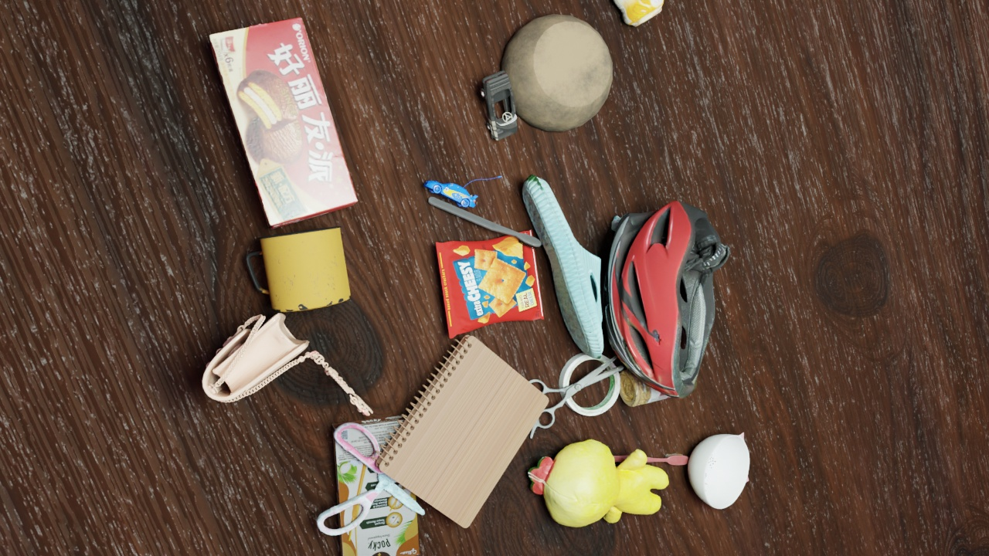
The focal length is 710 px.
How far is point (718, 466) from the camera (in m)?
1.075
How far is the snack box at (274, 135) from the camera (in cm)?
88.0
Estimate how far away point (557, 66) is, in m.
0.956
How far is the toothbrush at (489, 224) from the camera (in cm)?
97.7
